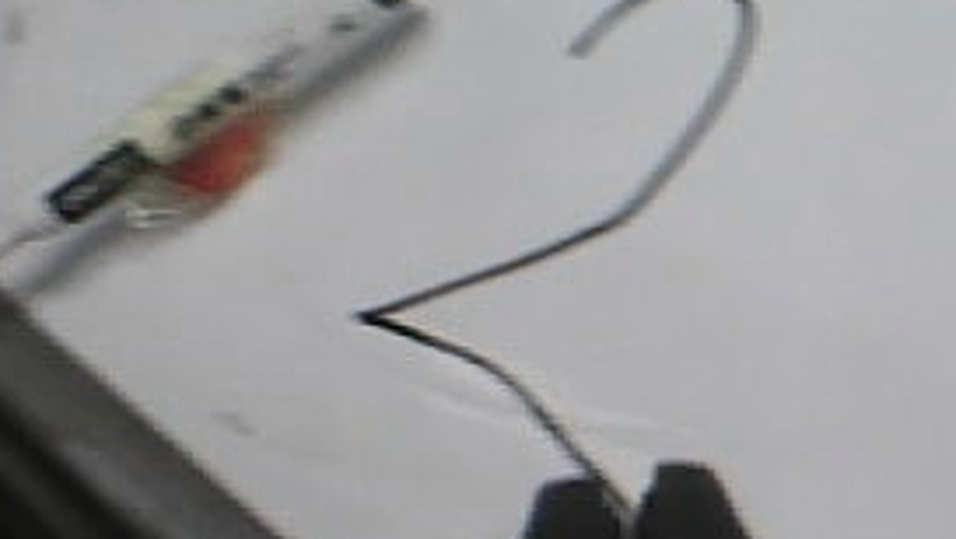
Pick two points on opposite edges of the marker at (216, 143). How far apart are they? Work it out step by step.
True span ≈ 2.8 cm
Edges: (176, 83), (242, 181)
Span in pixels = √((242 − 176)² + (181 − 83)²) = 118 px
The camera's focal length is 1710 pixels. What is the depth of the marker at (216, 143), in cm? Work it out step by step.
Depth = focal length × true span / span in pixels = 1710 × 2.8 / 118 = 40.6 cm
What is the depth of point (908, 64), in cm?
34.3
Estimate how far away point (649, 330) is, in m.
0.351
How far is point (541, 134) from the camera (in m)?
0.381
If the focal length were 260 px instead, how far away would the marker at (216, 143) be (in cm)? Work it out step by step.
Depth = focal length × true span / span in pixels = 260 × 2.8 / 118 = 6.2 cm
